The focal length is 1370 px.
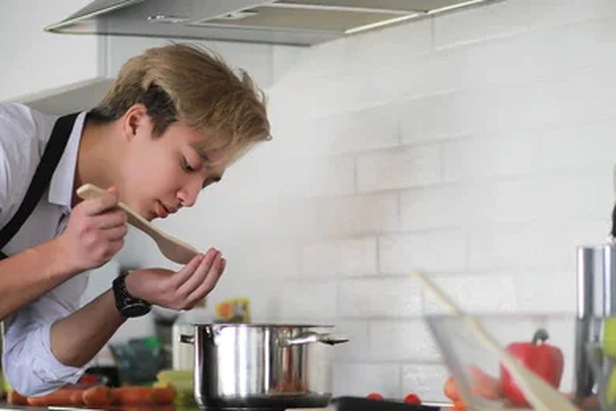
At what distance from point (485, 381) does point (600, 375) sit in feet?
0.56

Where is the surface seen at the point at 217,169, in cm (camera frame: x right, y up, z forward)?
(-18, 7, 270)

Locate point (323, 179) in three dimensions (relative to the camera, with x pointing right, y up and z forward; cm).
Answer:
(4, 7, 350)

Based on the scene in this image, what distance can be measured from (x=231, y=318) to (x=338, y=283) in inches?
14.4

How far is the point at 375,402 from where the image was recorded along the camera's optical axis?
7.49 ft

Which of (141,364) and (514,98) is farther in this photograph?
(141,364)

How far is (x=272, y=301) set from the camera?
143 inches

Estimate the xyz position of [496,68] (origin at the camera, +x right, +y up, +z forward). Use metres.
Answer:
(0.41, 0.30, 3.00)

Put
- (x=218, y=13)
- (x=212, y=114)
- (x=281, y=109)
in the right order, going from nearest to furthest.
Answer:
1. (x=212, y=114)
2. (x=218, y=13)
3. (x=281, y=109)

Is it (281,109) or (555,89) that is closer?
(555,89)

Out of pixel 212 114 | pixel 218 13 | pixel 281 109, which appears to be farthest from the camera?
pixel 281 109

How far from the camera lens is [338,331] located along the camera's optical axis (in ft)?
11.1

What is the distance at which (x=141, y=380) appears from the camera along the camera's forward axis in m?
3.85

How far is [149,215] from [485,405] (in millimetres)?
899

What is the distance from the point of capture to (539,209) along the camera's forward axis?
2855 millimetres

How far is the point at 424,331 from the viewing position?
315 cm

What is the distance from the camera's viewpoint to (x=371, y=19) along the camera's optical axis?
10.5 ft

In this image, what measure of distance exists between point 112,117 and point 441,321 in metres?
0.92

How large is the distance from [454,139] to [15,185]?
1.08m

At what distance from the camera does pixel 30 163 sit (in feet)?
8.18

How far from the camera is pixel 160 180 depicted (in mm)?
2621

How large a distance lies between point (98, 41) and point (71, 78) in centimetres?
13

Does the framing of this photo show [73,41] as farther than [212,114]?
Yes
